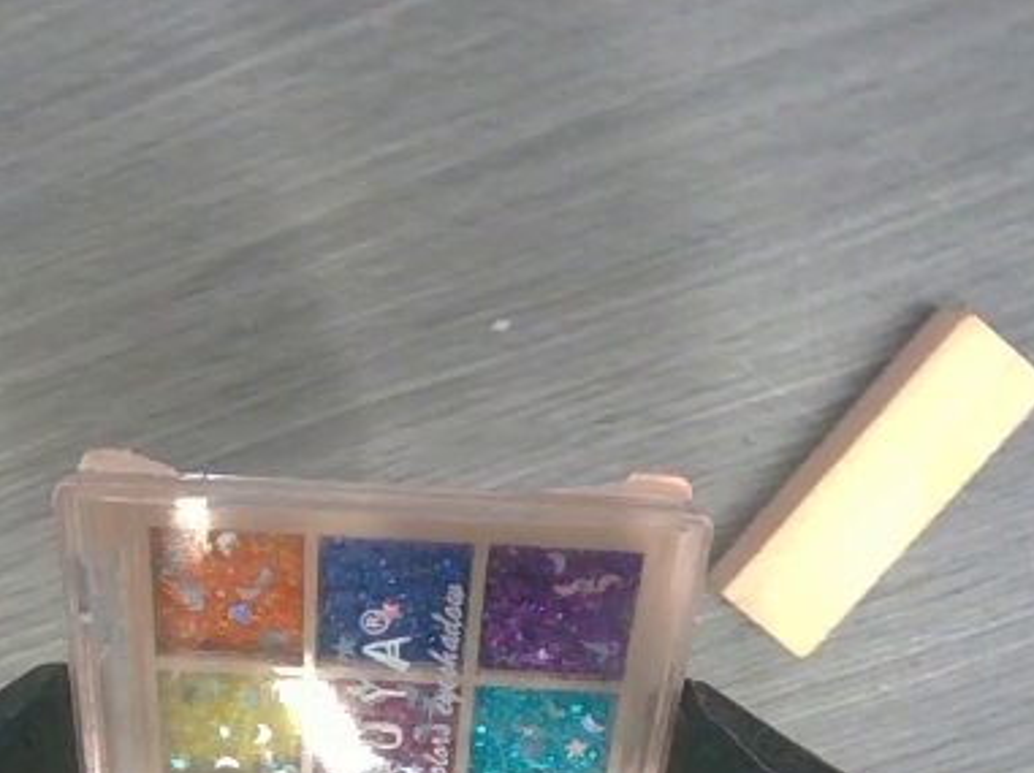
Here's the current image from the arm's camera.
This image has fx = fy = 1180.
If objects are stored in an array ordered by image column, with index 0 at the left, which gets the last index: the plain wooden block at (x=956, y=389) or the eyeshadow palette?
The plain wooden block.

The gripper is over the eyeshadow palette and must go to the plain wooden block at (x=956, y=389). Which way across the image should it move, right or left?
Right.

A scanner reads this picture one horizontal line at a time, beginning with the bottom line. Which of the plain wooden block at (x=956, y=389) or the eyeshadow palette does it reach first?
The eyeshadow palette.

